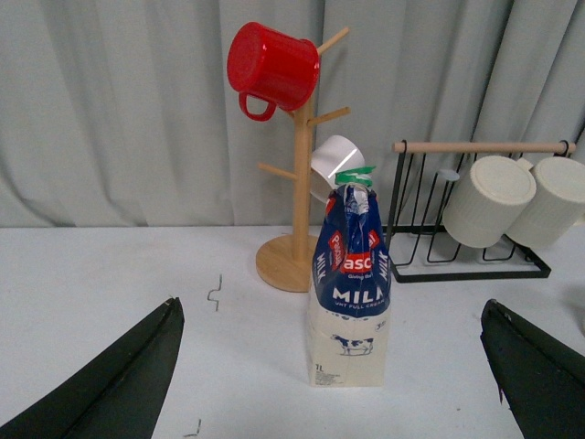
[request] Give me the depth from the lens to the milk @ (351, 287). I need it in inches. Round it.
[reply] 11
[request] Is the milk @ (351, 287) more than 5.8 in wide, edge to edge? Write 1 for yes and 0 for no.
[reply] 0
